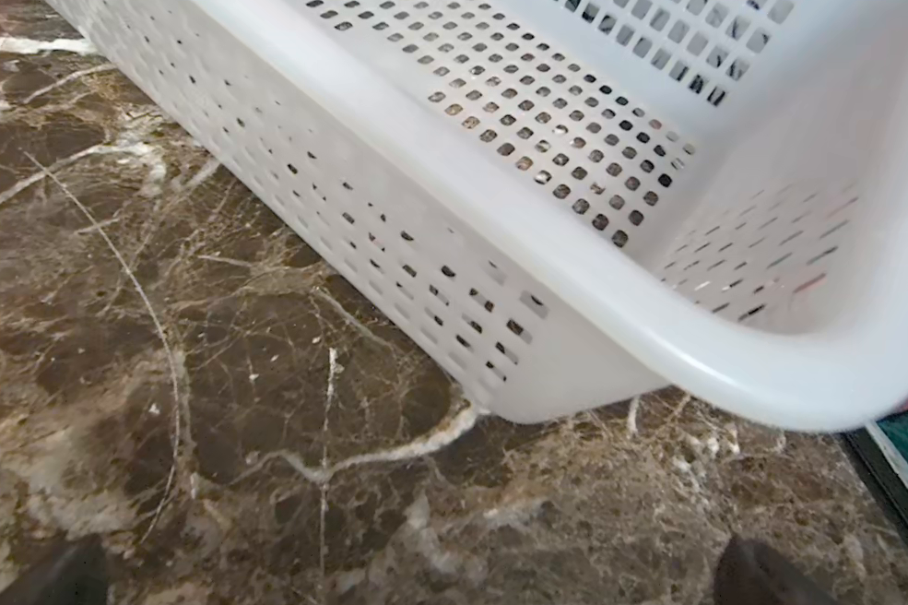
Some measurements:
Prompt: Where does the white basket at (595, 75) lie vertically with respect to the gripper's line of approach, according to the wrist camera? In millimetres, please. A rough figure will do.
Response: Up by 7 millimeters.

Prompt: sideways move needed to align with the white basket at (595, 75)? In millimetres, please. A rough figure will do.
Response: Right by 93 millimeters.

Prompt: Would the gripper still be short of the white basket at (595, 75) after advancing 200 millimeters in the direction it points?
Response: Yes.

